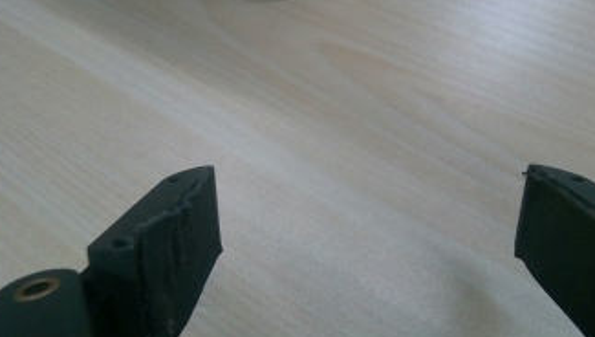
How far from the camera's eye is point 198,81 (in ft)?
0.548

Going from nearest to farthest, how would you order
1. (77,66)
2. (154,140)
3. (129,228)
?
1. (129,228)
2. (154,140)
3. (77,66)

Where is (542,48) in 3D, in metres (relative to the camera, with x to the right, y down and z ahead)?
(0.106, -0.052, 0.161)

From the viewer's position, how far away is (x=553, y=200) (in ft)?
0.250

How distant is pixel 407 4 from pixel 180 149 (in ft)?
0.401

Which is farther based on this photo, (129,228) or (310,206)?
(310,206)

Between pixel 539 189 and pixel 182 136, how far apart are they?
4.74 inches

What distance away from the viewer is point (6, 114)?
0.166m

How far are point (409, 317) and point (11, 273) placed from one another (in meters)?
0.122

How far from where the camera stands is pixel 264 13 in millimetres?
186

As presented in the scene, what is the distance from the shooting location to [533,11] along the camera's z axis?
0.174m

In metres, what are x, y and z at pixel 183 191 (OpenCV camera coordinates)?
(-0.022, 0.005, 0.082)

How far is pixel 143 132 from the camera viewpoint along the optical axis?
6.12 inches

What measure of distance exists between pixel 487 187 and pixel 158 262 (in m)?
0.108

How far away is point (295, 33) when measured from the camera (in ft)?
0.582

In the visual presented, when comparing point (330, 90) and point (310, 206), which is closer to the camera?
point (310, 206)

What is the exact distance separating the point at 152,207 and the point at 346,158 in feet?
0.265

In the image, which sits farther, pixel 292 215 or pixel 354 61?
pixel 354 61

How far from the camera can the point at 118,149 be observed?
0.153m

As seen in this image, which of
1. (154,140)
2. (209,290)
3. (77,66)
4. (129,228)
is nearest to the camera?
(129,228)

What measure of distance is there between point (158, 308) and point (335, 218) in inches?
2.80

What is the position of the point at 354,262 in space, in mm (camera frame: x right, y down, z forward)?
(18, 29, 122)

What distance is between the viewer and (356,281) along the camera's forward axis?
0.120 m
